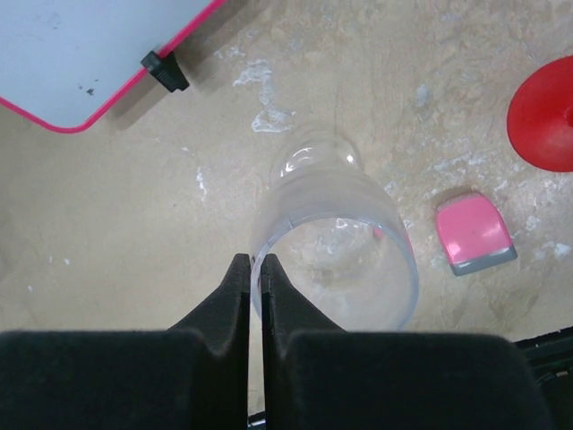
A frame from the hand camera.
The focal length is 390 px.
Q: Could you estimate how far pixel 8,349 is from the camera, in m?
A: 0.032 m
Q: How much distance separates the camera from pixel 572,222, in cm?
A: 28.5 cm
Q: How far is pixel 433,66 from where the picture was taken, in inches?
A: 11.0 in
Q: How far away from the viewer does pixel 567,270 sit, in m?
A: 0.294 m
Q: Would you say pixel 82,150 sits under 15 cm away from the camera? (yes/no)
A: no
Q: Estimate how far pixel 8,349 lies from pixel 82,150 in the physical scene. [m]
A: 0.377 m
